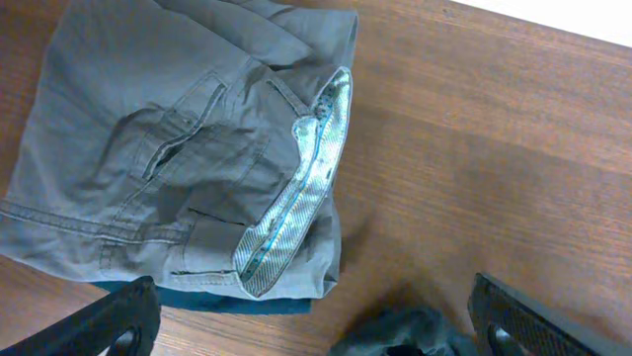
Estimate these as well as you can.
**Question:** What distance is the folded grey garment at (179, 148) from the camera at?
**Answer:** about 270 millimetres

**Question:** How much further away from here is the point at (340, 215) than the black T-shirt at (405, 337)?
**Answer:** about 50 millimetres

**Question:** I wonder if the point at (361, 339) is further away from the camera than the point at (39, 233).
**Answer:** yes

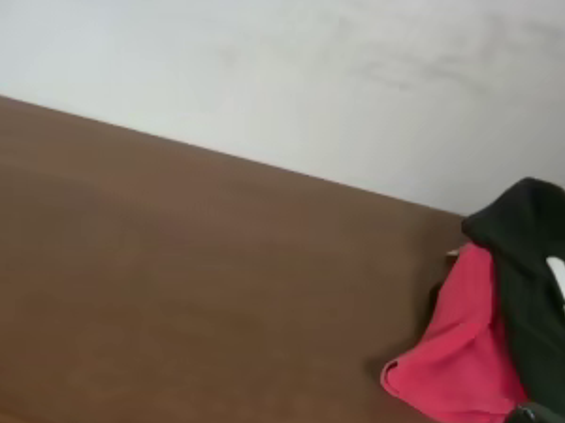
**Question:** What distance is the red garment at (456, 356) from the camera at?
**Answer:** about 399 millimetres

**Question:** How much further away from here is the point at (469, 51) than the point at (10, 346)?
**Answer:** about 249 millimetres

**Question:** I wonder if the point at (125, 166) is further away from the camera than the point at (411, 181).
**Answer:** no

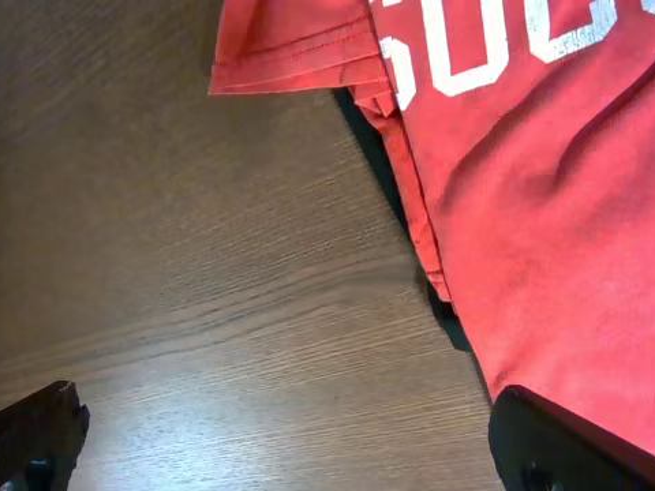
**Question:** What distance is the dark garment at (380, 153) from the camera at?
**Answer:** about 218 millimetres

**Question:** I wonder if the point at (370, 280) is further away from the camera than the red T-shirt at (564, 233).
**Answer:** yes

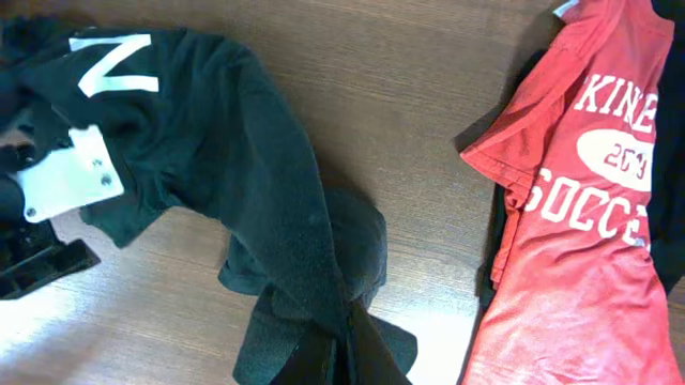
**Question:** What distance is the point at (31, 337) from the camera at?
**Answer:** about 427 millimetres

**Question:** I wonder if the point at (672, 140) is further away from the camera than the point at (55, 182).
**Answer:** yes

